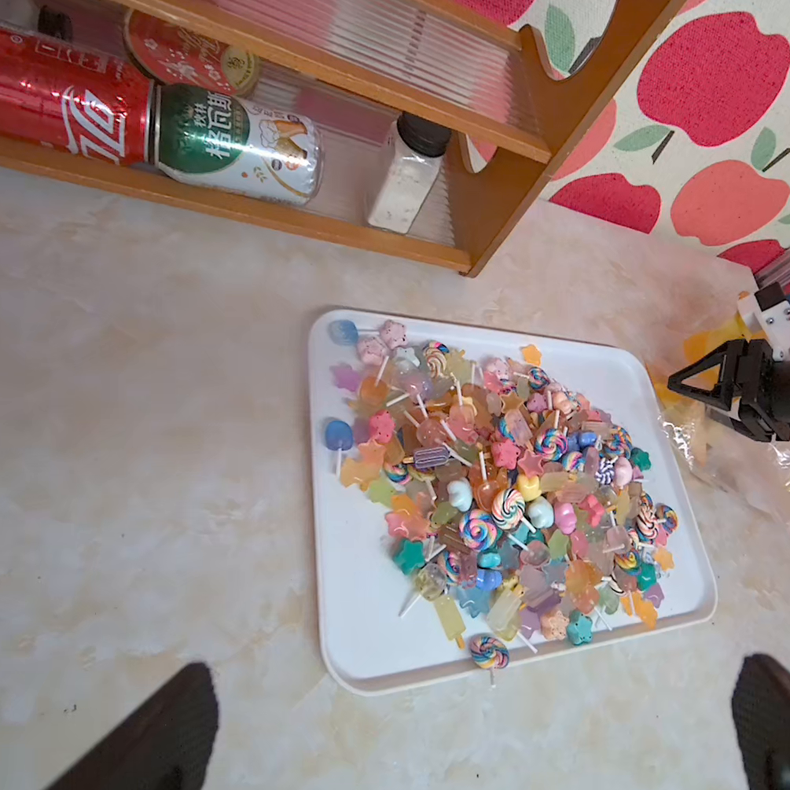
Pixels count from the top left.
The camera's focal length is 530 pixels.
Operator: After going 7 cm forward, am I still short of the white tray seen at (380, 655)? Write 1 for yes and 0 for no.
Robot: 1
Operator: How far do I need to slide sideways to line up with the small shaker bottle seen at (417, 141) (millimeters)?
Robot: 39 mm left
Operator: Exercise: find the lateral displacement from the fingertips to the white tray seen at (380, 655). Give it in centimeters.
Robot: 5.8 cm left
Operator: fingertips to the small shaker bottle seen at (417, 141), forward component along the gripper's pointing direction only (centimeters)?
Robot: 38.2 cm
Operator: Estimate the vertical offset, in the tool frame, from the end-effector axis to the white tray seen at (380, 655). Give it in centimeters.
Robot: 21.9 cm down
